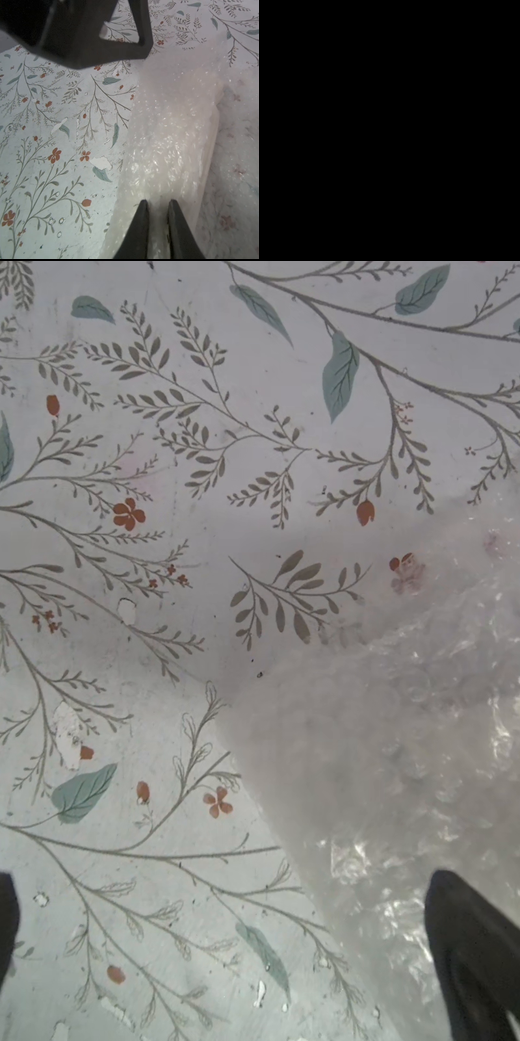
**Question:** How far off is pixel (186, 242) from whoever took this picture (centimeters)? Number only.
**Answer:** 5.9

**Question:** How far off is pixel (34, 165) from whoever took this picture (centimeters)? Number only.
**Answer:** 23.1

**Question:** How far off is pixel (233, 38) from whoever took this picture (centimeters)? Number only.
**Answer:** 21.9

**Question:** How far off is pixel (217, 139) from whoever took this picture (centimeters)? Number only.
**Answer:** 15.8

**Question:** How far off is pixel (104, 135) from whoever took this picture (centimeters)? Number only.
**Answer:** 21.5

